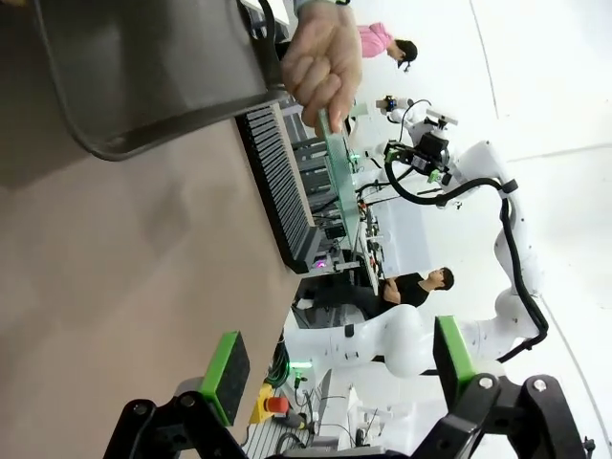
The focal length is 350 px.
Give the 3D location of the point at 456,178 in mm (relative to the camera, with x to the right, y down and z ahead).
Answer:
(364, -136, 781)

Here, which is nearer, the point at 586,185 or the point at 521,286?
the point at 521,286

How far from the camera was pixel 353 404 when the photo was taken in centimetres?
123.4

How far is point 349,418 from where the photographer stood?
46.85 inches

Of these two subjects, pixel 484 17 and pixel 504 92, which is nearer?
pixel 484 17

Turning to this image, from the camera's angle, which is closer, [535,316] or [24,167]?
[24,167]

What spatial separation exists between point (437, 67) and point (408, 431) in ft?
12.296

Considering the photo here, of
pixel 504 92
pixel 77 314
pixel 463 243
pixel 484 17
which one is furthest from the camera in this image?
pixel 463 243

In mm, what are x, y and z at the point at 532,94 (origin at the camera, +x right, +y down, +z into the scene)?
(2768, -1722, 3377)

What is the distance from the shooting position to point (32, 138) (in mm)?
215

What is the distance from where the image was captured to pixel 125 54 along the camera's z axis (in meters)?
0.227

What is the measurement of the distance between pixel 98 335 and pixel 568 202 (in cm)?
529.4

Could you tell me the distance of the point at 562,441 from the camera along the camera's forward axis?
0.201ft

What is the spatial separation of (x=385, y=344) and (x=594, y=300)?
3.883 m

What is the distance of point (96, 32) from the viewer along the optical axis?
0.640ft

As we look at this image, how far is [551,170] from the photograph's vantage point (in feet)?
12.287

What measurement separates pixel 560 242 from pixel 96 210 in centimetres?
540.5

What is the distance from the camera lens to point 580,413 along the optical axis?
2041mm

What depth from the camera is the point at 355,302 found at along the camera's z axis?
10.064ft

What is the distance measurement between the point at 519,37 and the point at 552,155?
1575 millimetres

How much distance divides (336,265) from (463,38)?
2972 mm

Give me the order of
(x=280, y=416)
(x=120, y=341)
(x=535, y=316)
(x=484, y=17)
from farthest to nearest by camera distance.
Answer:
(x=484, y=17)
(x=280, y=416)
(x=535, y=316)
(x=120, y=341)

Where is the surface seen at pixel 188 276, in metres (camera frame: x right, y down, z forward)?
(-0.145, 0.052, 0.411)
